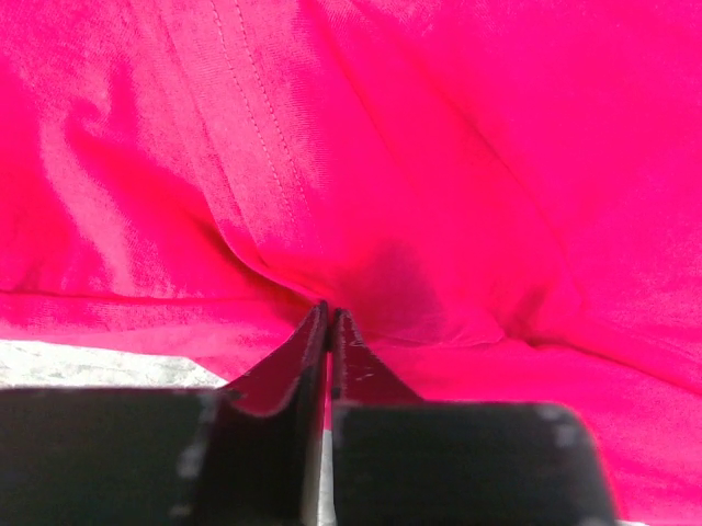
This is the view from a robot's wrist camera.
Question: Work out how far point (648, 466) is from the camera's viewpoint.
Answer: roughly 19.6 cm

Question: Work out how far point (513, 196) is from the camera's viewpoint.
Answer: roughly 15.2 cm

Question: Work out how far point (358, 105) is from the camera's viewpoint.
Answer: roughly 13.5 cm

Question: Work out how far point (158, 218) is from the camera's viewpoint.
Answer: roughly 14.8 cm

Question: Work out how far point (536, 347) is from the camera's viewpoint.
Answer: roughly 17.4 cm

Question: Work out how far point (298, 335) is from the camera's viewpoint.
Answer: roughly 11.3 cm

